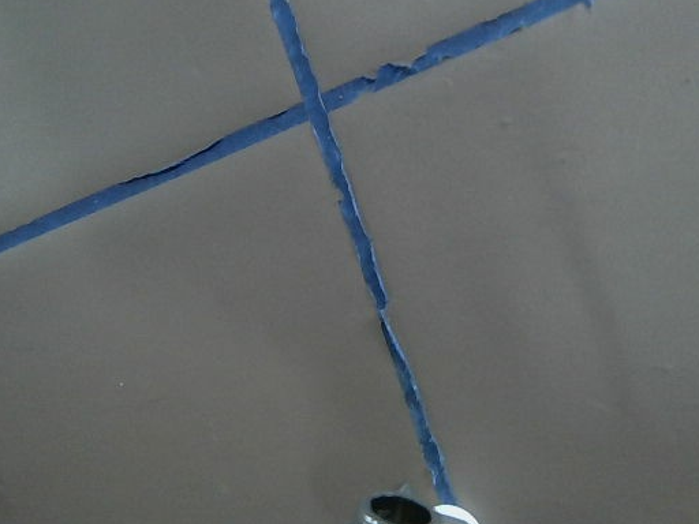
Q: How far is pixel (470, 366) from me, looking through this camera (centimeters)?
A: 30 centimeters
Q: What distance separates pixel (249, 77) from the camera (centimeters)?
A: 32 centimeters
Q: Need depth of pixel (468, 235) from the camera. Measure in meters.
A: 0.30 meters
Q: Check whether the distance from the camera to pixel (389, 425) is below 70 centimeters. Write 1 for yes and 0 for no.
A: 1
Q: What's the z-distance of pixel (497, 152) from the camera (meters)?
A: 0.29 meters
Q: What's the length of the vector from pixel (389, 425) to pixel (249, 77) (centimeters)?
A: 19 centimeters
